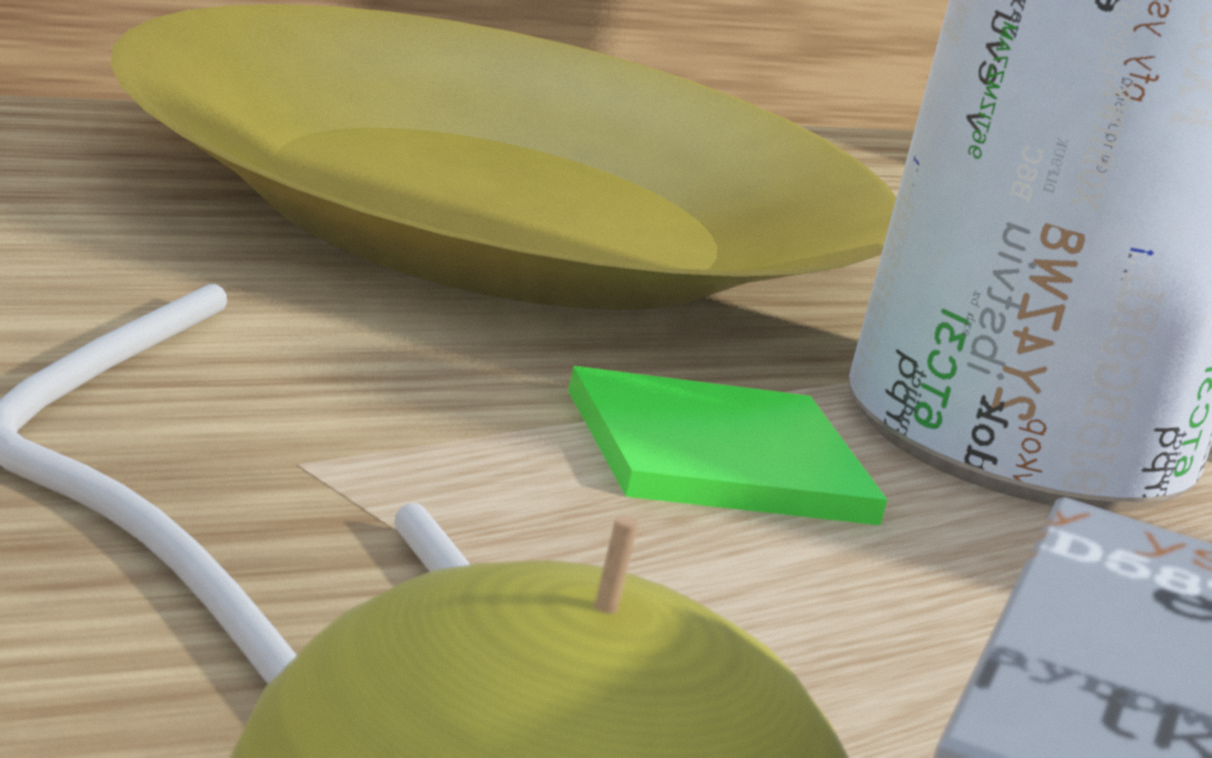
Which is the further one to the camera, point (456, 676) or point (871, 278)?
point (871, 278)

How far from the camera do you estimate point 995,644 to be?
259mm

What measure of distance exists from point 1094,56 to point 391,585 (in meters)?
0.169

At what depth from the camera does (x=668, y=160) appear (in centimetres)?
69.2

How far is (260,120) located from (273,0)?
172 millimetres

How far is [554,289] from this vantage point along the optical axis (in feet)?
1.925

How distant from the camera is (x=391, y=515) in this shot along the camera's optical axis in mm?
476

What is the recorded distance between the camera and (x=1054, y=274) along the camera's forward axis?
0.532 metres

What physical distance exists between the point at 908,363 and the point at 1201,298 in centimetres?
5.8

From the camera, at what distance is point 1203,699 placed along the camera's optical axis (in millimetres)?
258

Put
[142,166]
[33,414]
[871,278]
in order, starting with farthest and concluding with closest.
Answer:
1. [871,278]
2. [142,166]
3. [33,414]

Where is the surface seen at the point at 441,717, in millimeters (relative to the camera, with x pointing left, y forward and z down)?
(16, 281, 34)

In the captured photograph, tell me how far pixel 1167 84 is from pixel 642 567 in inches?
5.31

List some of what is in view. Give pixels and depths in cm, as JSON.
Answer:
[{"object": "plate", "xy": [503, 155], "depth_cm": 68.3}]

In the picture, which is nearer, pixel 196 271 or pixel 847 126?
pixel 196 271

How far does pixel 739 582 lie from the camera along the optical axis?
0.482m

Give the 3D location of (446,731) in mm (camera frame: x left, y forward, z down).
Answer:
(16, 280, 35)

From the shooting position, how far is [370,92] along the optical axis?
69.1 cm
